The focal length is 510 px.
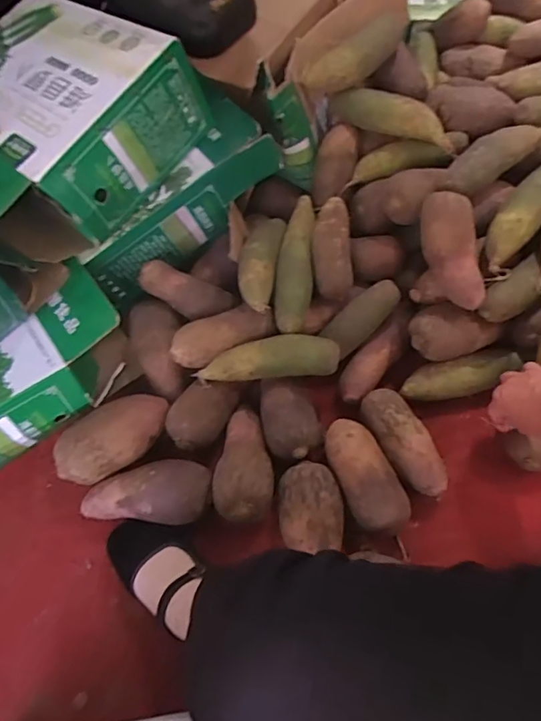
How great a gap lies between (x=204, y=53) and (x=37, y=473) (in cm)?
80.9

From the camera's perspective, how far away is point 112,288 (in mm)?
801

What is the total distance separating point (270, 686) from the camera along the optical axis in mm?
238

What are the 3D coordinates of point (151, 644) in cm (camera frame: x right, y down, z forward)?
(-15.2, 36.3, 65.1)

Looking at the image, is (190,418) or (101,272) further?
(101,272)

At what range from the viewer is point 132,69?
63.2 cm

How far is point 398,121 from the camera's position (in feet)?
2.563

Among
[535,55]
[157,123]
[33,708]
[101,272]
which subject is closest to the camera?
[33,708]

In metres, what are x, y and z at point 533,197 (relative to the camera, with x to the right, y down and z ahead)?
(0.361, -0.224, 0.702)

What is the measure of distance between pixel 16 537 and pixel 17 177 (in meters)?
0.463

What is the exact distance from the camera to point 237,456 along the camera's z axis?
667 millimetres

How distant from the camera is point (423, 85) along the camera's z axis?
0.855 m

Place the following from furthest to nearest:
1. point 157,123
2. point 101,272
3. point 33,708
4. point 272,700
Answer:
1. point 101,272
2. point 157,123
3. point 33,708
4. point 272,700

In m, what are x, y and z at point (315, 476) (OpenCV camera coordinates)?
(0.057, 0.147, 0.647)

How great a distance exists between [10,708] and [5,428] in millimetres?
319

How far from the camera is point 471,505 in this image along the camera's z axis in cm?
69.0

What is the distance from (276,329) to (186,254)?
20.4cm

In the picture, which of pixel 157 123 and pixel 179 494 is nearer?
pixel 179 494

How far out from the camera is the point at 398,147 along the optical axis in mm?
795

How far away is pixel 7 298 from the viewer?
2.056 feet

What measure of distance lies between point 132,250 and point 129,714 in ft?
1.987

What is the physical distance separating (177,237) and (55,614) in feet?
1.779

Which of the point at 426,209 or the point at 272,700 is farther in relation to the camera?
the point at 426,209
